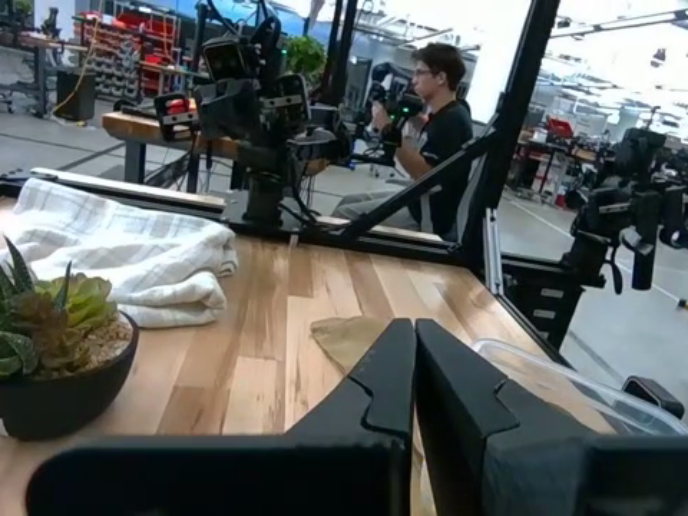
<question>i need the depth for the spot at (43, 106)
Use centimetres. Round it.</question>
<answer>522</answer>
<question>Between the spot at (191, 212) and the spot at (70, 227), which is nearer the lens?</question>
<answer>spot at (70, 227)</answer>
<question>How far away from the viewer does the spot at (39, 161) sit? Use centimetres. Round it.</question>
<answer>380</answer>
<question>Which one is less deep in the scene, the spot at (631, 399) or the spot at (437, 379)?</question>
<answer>spot at (437, 379)</answer>
